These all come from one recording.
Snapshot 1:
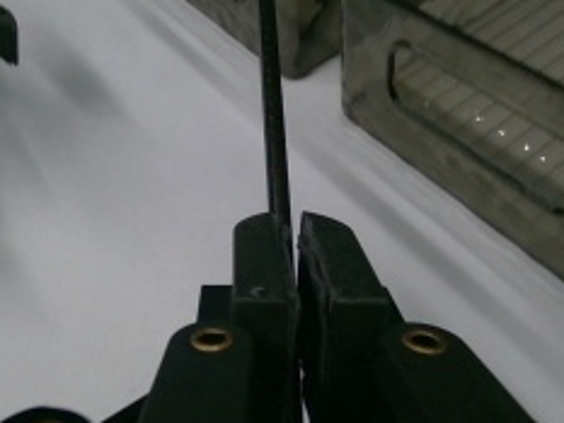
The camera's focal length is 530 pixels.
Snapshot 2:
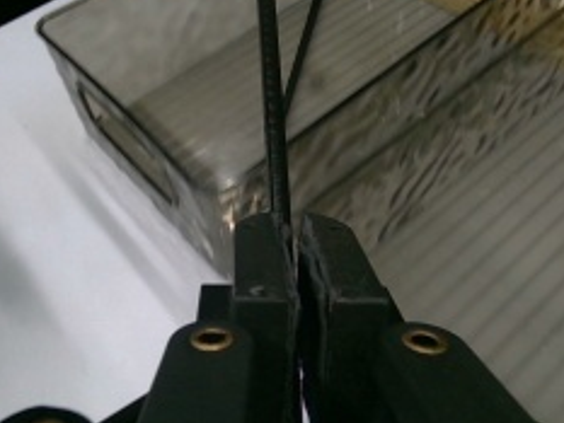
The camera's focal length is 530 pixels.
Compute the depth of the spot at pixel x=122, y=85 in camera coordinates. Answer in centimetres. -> 32.1 centimeters
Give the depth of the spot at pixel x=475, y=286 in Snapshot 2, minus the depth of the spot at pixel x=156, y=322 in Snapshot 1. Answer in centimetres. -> 4.2 centimeters
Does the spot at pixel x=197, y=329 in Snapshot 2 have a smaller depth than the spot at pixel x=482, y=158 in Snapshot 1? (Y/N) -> Y
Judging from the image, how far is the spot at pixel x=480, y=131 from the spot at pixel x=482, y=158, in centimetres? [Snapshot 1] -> 5.5 centimeters
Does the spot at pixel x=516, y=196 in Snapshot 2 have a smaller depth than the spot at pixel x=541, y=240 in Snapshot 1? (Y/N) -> N
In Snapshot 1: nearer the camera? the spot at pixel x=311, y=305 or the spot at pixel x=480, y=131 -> the spot at pixel x=311, y=305
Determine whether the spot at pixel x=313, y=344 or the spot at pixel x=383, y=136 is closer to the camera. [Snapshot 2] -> the spot at pixel x=313, y=344
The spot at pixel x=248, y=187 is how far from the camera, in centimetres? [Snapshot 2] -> 19.8 centimeters
